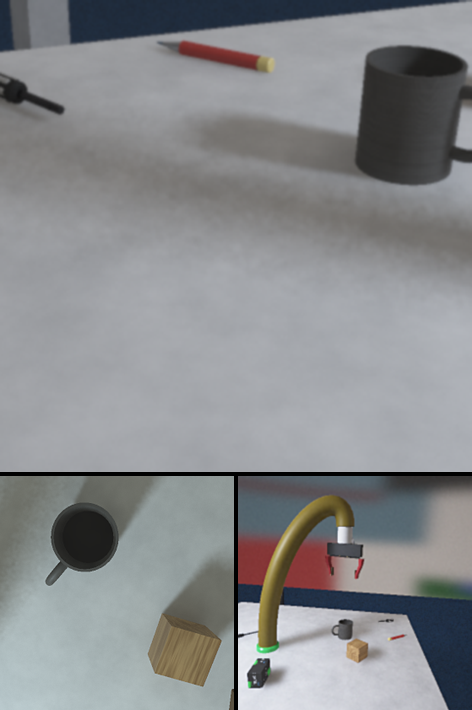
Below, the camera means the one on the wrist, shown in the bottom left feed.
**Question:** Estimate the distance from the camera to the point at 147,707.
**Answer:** 17.8 in

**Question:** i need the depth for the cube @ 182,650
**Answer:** 14.7 in

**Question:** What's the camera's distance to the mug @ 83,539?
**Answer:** 15.8 in

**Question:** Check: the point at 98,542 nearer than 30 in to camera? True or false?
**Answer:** True

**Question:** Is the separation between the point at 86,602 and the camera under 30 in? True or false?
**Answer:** True

